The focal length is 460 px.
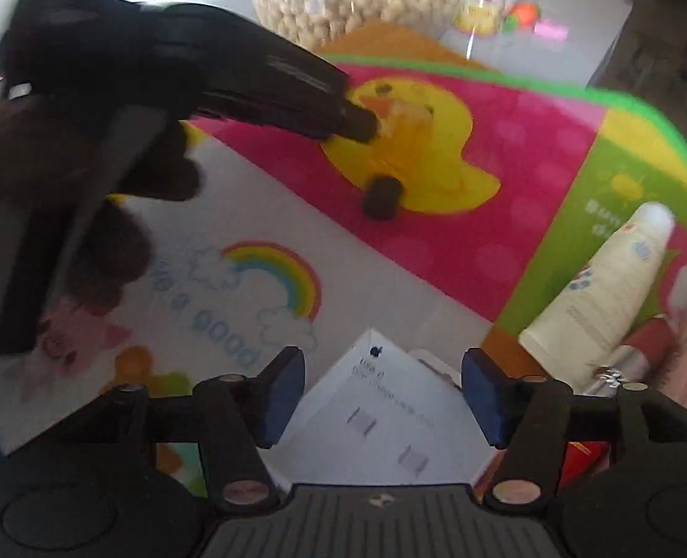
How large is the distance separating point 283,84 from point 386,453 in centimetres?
13.6

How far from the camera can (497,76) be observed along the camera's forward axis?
324mm

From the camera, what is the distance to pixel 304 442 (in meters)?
0.155

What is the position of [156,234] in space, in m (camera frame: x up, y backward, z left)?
(0.022, -0.224, 0.097)

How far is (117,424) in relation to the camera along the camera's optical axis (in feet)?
0.258

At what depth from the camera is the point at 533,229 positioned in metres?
0.246

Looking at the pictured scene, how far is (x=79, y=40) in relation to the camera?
0.345ft

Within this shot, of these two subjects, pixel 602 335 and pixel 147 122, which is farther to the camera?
pixel 602 335

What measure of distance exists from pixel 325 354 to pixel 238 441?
12.7cm

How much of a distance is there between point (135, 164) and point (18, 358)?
0.118 m

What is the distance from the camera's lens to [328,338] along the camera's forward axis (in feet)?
0.668

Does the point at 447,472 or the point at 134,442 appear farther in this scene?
the point at 447,472

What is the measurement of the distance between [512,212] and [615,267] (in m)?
0.070

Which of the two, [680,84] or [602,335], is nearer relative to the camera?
[602,335]

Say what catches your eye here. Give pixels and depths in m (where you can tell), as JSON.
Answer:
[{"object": "red tube", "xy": [634, 357], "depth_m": 0.179}, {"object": "bottle", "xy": [406, 141], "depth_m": 0.272}, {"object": "white cream tube", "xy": [604, 289], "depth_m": 0.200}, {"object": "white USB-C cable box", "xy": [394, 419]}]

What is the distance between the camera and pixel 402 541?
48mm

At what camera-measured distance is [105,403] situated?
0.267 ft

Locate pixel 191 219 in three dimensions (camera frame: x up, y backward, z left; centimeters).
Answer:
(3.0, -23.1, 8.0)
